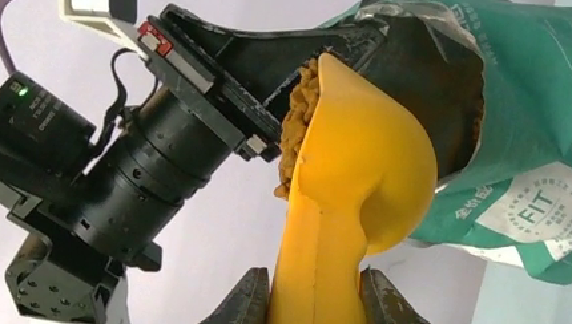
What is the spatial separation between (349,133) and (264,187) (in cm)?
68.2

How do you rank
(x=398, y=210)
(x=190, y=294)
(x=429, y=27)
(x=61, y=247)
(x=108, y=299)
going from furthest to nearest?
(x=190, y=294) → (x=108, y=299) → (x=61, y=247) → (x=429, y=27) → (x=398, y=210)

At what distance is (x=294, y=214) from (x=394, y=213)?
3.5cm

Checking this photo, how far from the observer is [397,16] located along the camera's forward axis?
0.285 metres

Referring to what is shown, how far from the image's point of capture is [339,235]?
0.454ft

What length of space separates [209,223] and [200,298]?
0.362 ft

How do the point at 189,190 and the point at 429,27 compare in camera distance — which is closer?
the point at 429,27

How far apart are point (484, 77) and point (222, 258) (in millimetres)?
646

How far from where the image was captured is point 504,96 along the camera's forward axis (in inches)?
9.80

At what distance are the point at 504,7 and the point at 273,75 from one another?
0.423ft

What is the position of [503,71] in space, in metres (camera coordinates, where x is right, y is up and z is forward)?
(0.104, 0.043, 0.271)

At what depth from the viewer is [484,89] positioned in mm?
244

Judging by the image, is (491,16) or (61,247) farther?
(61,247)

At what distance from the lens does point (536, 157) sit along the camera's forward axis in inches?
10.16

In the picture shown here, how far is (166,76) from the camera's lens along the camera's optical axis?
31.5cm

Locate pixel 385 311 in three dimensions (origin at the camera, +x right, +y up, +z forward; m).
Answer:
(0.019, -0.029, 0.106)

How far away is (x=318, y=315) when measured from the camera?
114 mm

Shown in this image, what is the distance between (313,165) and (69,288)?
10.41 inches

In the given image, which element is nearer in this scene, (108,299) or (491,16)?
(491,16)

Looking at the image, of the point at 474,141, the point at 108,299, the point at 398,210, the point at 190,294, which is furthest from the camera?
the point at 190,294

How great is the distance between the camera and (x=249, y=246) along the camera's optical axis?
2.769ft

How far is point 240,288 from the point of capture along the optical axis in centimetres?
12.3

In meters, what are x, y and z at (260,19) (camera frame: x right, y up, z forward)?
(-0.037, 0.207, 0.864)
